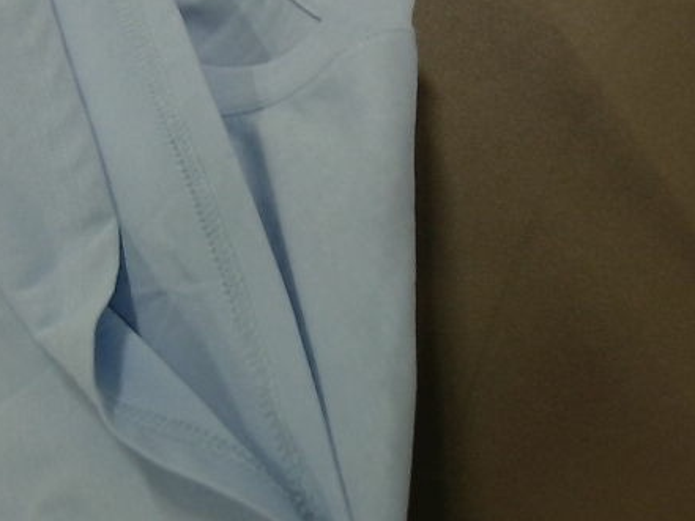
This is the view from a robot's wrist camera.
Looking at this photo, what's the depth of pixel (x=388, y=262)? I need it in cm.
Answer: 20.1
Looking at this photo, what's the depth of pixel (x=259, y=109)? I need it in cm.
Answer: 24.6
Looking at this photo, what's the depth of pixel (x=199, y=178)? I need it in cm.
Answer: 23.2
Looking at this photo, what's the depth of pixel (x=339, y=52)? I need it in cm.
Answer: 23.8
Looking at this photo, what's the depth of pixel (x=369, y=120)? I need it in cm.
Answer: 22.3
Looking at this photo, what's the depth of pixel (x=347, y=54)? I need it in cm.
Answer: 23.6
